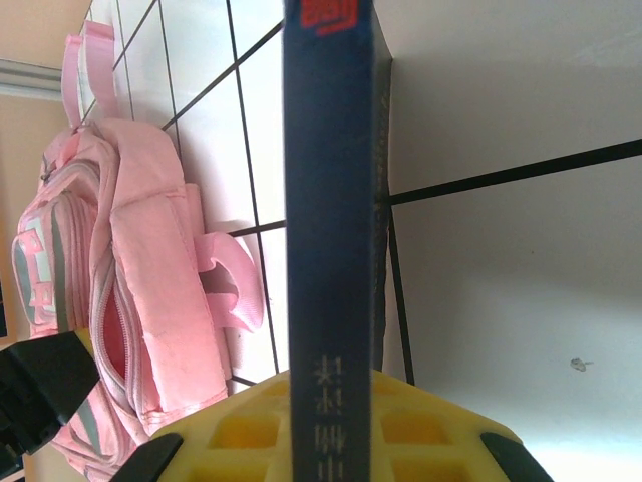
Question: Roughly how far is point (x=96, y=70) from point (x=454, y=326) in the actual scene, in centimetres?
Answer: ~47.1 cm

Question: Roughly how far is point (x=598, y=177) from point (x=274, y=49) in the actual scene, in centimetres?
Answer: ~16.6 cm

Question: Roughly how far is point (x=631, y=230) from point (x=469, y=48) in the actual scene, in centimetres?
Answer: ~7.4 cm

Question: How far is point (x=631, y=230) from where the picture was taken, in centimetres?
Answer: ~10.3 cm

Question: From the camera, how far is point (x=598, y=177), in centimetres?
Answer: ~10.7 cm

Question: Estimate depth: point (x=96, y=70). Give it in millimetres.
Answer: ~435 mm

